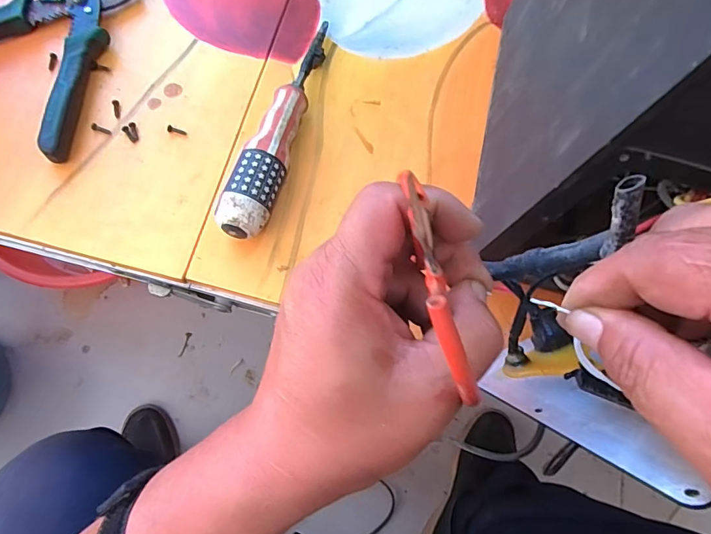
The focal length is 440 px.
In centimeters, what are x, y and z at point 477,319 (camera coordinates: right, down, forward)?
(4.5, 2.0, 17.0)

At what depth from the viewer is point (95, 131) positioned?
286 mm

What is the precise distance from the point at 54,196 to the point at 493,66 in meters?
0.34

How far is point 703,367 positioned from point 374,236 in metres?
0.10

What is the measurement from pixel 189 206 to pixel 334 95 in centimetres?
13.6

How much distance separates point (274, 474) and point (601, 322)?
130 mm

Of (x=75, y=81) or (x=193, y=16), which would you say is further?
(x=193, y=16)

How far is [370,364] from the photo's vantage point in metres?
0.15

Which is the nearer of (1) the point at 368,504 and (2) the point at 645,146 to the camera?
(2) the point at 645,146

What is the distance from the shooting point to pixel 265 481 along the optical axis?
165 millimetres

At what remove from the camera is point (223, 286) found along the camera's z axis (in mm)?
277

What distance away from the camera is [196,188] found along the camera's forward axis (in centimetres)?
28.7

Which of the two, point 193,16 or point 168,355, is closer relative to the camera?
point 193,16

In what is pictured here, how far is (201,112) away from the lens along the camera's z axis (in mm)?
305

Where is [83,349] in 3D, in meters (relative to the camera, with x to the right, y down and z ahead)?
(-0.488, 0.148, 0.740)

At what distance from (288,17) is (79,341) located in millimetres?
681

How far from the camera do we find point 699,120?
160mm

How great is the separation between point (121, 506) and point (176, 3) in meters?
0.34

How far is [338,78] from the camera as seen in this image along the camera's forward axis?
13.20 inches

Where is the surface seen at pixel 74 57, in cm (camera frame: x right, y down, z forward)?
(-19.5, -14.5, 28.9)

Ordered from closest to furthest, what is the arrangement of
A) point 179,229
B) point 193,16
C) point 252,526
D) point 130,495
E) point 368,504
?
point 252,526 < point 130,495 < point 179,229 < point 193,16 < point 368,504

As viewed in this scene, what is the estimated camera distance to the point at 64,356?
73.1cm

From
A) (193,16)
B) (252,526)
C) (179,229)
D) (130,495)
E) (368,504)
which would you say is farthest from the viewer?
(368,504)
